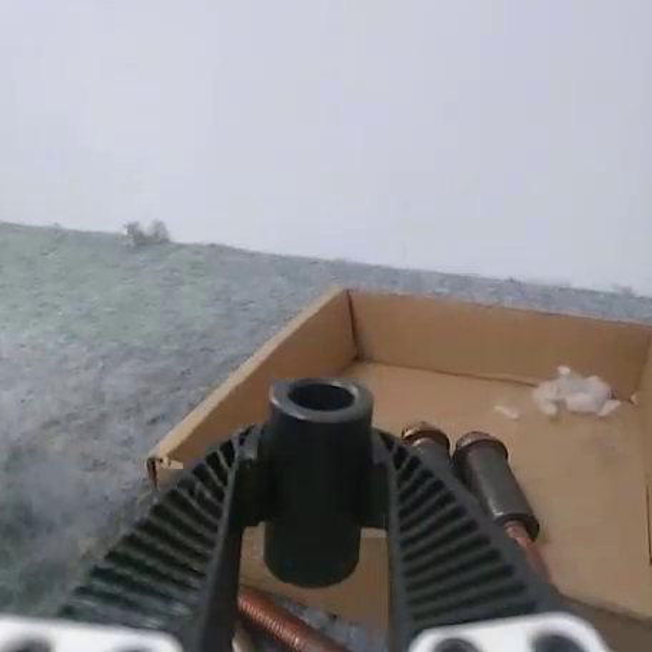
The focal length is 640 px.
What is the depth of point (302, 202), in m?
0.45
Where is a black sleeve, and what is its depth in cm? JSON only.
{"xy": [312, 516], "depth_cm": 11.1}
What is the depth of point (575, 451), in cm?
24.7
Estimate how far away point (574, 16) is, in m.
0.34
